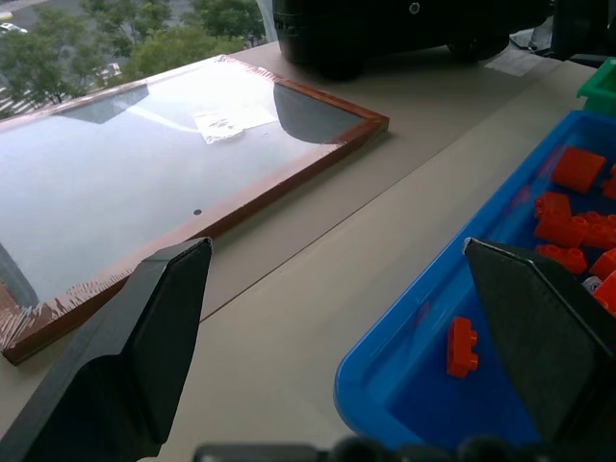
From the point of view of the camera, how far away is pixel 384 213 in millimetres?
305

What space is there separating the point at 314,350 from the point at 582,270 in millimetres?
187

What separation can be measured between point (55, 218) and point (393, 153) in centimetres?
29.5

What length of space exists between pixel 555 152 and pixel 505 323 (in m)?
0.265

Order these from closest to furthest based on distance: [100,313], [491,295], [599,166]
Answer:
[100,313]
[491,295]
[599,166]

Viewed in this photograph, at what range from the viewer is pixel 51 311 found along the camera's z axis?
22.0cm

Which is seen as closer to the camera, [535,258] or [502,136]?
[535,258]

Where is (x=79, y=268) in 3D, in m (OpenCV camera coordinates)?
(-0.147, 0.024, 0.247)

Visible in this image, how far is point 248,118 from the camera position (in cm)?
41.2

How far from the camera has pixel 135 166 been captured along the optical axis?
342mm

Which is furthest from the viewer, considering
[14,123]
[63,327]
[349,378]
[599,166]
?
[14,123]

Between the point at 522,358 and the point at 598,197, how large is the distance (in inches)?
12.35

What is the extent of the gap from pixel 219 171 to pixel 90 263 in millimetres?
127

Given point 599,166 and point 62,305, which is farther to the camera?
point 599,166

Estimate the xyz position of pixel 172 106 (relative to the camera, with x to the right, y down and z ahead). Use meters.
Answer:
(-0.154, -0.146, 0.441)

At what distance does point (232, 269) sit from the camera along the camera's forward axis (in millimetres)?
258

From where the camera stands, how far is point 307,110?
422 millimetres

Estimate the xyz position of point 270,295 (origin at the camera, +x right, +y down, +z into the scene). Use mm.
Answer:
(-22, 41, 243)

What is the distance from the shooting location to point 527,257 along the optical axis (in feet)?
0.263

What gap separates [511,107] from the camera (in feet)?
1.484

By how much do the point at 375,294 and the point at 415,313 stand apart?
7.5 centimetres

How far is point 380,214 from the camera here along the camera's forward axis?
0.304 metres

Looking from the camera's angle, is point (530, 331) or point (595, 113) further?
point (595, 113)
